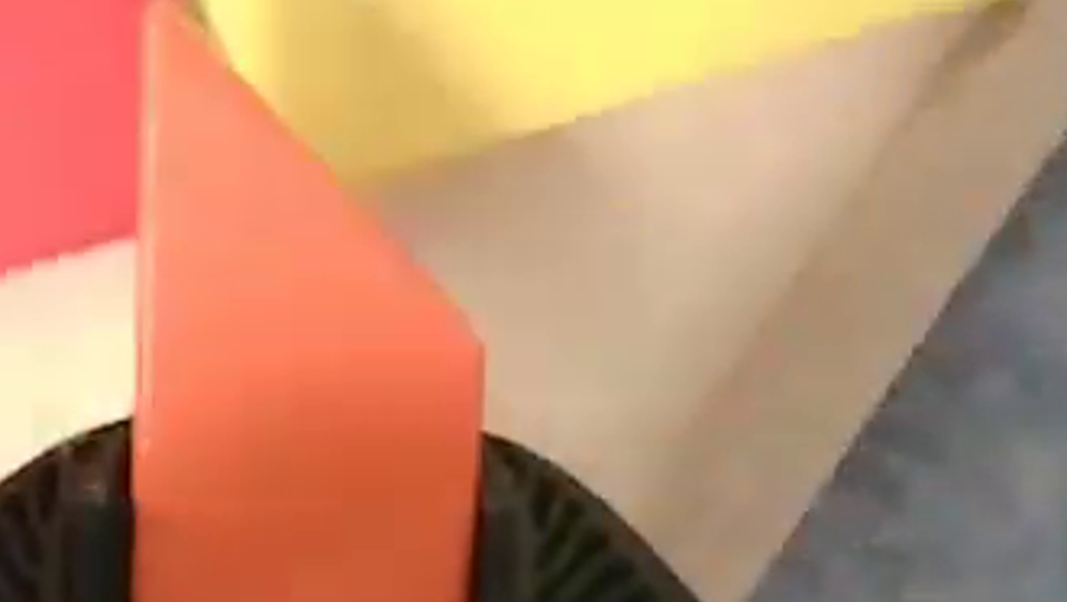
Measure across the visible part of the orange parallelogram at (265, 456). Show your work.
True size ≈ 2.6 cm
Opposite edges: (133, 454), (479, 461)
Size in the image = √((479 − 133)² + (461 − 454)²) = 346 px
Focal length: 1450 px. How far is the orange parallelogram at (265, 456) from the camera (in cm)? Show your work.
Depth = focal length × true size ÷ size in the image = 1450 × 2.6 ÷ 346 = 10.9 cm
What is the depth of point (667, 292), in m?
0.137
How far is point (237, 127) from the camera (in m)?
0.103
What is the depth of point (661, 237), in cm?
13.6
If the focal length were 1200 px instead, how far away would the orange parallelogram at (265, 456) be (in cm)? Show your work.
Depth = focal length × true size ÷ size in the image = 1200 × 2.6 ÷ 346 = 9.0 cm
